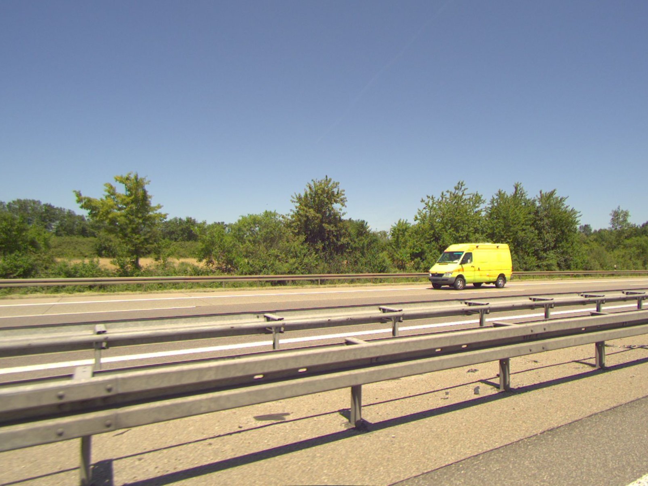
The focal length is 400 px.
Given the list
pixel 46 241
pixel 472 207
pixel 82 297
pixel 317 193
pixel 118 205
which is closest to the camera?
pixel 82 297

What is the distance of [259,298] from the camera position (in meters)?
15.0

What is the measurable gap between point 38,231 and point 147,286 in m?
7.18

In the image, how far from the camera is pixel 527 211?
40770 millimetres

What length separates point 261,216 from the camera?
2732 cm

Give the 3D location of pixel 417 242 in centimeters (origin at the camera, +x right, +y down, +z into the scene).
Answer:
(786, -6, 3332)

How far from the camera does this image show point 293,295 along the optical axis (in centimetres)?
1644

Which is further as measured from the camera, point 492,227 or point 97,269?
point 492,227

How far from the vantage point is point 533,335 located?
4.15 metres

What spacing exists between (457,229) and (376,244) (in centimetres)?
828

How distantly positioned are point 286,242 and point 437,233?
14.5 meters

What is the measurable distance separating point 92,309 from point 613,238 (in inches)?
2452

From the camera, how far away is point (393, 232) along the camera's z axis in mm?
32771

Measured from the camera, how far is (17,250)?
2020 cm

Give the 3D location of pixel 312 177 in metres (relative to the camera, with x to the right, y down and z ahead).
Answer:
(-0.77, -4.38, 27.93)

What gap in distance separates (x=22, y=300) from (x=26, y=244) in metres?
14.6

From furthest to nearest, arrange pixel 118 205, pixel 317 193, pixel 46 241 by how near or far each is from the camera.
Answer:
1. pixel 317 193
2. pixel 118 205
3. pixel 46 241

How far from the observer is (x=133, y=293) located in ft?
59.2

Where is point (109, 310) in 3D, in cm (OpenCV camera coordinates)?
(-613, 185, 1154)

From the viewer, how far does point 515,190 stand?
134ft

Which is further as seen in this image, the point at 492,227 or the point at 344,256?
the point at 492,227

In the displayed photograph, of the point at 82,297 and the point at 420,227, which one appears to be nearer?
the point at 82,297

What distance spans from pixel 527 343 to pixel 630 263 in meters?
59.3
